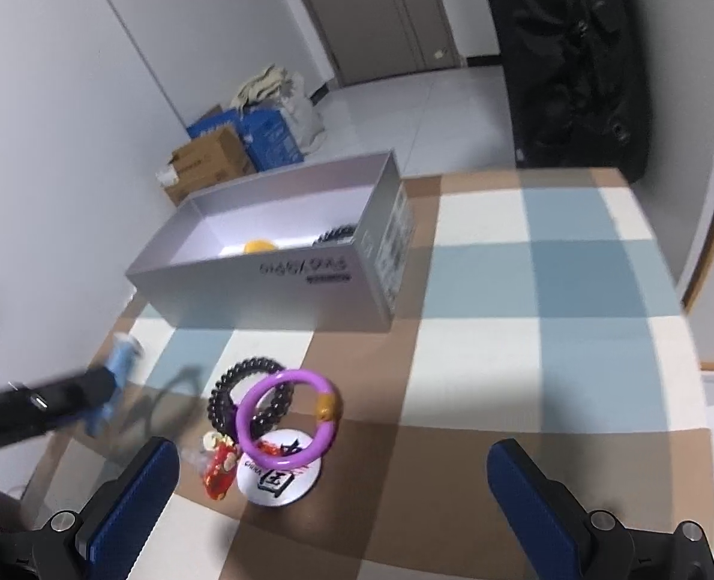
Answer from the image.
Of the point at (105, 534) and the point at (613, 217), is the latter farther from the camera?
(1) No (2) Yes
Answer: 2
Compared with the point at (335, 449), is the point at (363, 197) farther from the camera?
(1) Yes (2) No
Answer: 1
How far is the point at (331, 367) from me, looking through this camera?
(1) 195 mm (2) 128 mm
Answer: 1
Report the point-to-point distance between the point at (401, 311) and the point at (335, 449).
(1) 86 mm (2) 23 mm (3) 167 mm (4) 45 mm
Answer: 1
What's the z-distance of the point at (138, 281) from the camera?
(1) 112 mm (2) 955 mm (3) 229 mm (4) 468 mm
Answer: 3
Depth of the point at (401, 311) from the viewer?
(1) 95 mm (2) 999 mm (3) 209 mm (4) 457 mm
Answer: 3
